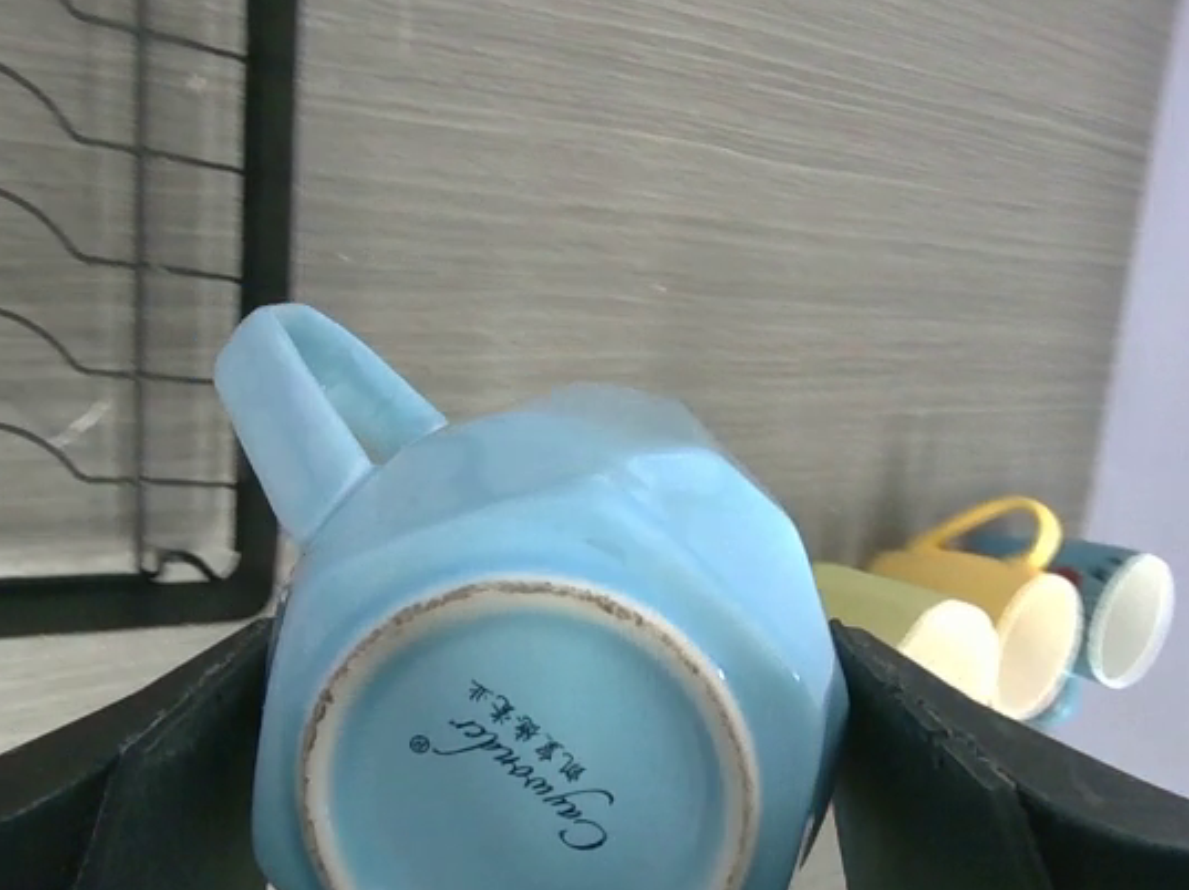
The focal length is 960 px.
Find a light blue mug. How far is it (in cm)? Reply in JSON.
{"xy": [559, 705], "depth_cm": 9.7}
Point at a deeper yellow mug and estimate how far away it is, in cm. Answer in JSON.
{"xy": [1028, 596], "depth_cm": 50.1}
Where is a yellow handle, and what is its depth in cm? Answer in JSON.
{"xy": [1048, 539], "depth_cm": 51.9}
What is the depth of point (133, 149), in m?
0.317
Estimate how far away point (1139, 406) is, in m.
0.691
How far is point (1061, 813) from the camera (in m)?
0.074
